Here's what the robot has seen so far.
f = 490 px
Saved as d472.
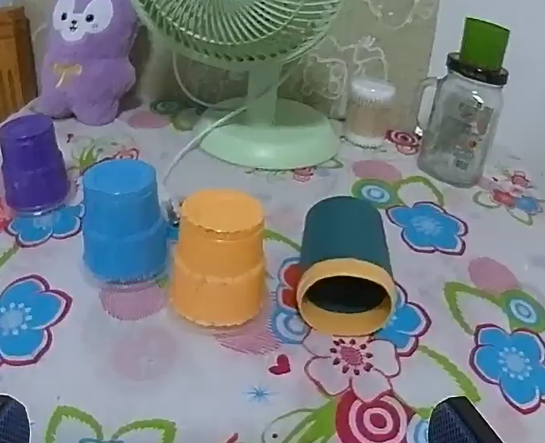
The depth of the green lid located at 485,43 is 18.2 inches.
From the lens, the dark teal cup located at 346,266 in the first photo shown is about 12.2 inches away.
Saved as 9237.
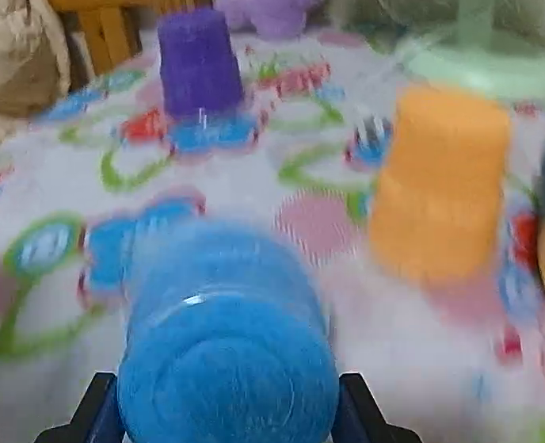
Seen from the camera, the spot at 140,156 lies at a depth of 13.5 inches.
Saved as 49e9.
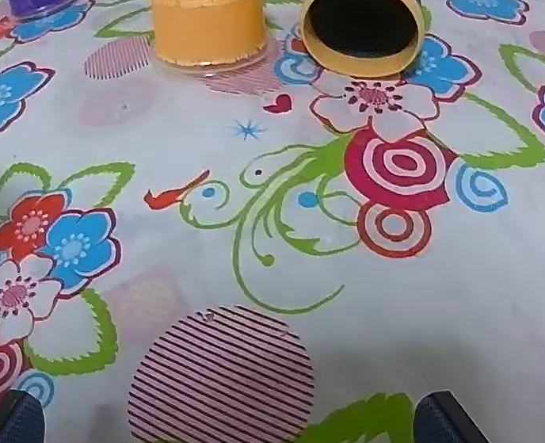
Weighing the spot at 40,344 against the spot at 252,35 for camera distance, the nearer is the spot at 40,344.
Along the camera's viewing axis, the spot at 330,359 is 6.0 inches out.
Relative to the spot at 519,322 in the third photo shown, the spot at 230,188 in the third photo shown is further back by 2.0 inches.
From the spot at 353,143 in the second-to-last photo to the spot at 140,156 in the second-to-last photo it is 6.0 inches.
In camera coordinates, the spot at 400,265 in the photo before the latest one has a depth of 8.9 inches.
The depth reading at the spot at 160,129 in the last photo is 9.4 inches.
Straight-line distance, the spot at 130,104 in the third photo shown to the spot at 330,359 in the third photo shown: 7.1 inches.
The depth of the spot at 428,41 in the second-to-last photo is 16.9 inches.
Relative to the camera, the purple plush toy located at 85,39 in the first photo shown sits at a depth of 21.2 inches.
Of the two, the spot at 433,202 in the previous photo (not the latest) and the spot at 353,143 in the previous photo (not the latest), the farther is the spot at 353,143 in the previous photo (not the latest).
